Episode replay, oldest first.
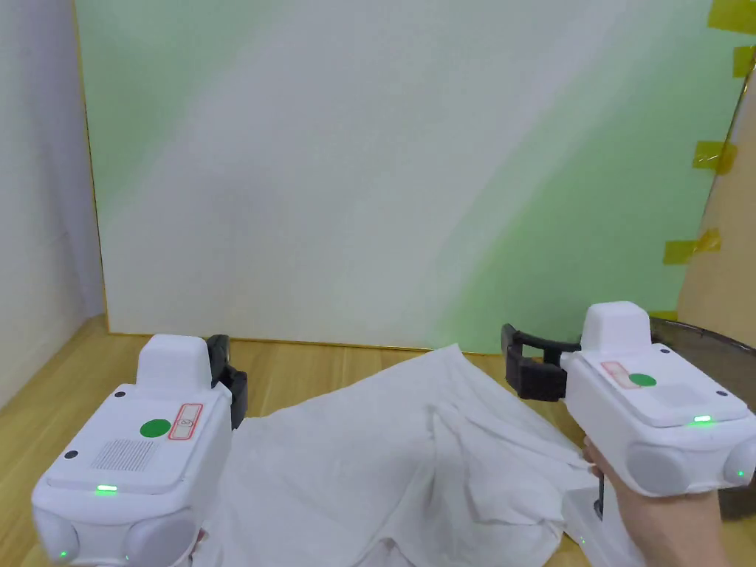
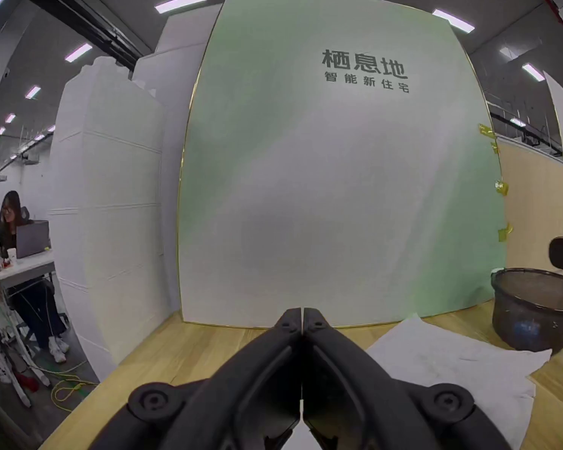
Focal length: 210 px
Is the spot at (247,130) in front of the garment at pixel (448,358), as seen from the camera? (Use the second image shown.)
No

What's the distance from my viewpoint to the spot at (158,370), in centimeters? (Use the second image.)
About 35.1 cm

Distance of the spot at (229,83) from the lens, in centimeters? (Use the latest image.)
About 54.6 cm

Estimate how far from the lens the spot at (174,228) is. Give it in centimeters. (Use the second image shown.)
About 51.0 cm

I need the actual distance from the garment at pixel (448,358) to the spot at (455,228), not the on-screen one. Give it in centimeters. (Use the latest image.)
About 39.3 cm

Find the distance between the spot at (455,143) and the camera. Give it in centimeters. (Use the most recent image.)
About 51.9 cm

